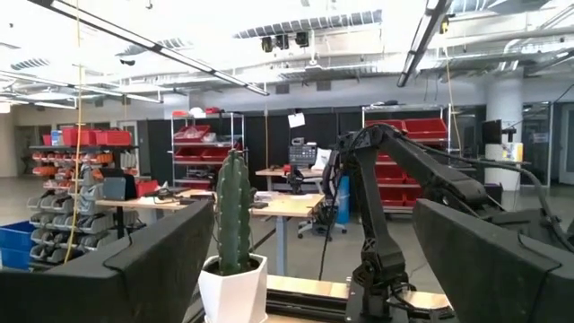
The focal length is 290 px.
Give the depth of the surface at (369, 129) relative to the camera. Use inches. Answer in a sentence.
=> The range from the camera to the surface at (369, 129) is 23.2 inches.
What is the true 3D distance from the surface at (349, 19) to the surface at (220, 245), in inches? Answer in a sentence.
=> The distance from the surface at (349, 19) to the surface at (220, 245) is 139.0 inches.
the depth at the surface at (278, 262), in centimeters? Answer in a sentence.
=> The camera is separated from the surface at (278, 262) by 231.6 centimeters.
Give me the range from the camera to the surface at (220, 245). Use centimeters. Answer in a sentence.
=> Relative to the camera, the surface at (220, 245) sits at a depth of 57.6 centimeters.
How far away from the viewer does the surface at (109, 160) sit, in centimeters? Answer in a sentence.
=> The surface at (109, 160) appears at a camera distance of 255.6 centimeters.
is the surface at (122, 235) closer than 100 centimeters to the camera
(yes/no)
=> No
